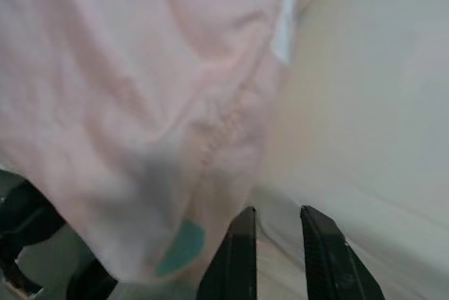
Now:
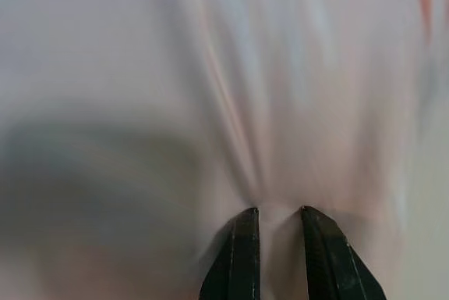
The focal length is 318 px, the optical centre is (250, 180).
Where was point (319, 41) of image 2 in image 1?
out of view
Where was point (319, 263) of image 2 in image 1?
on the gripper
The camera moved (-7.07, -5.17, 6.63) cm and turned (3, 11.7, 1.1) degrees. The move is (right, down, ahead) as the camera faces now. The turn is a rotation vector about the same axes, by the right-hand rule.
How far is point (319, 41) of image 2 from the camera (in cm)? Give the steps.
In image 1: out of view, so can't triangulate
Depth by eye: about 9.1 cm
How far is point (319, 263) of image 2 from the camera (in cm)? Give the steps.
In image 1: it moves with the camera, so can't triangulate
Depth by eye: about 8.1 cm
